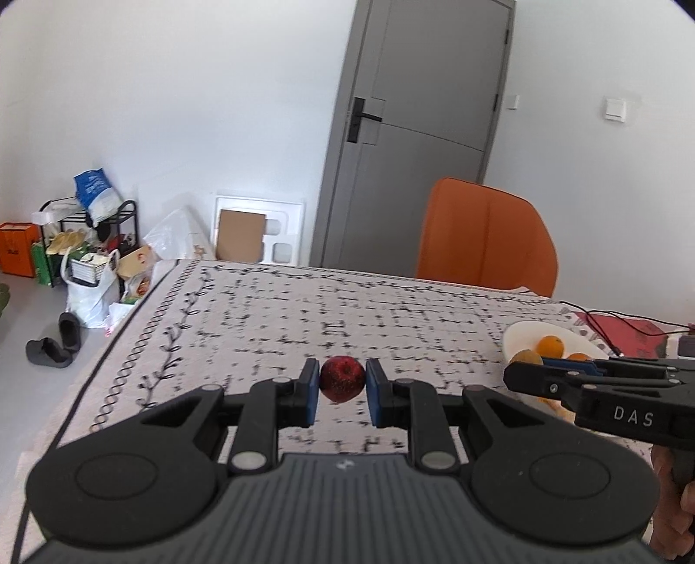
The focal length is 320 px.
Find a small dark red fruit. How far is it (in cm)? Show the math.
Location: (342, 378)
Endpoints: (342, 355), (342, 402)
Size in the image = 402 − 355 = 47 px
Real size ≈ 2.1 cm
Depth = focal length × real size / size in the image = 320 × 2.1 / 47 = 14.3 cm
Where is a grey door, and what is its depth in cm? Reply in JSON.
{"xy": [417, 130], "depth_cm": 149.6}
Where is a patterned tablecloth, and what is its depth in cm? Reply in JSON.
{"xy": [348, 313], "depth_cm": 38.8}
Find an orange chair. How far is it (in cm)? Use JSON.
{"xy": [487, 234], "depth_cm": 80.6}
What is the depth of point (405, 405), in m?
0.10
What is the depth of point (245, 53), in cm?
121.0
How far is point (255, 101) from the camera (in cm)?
134.2
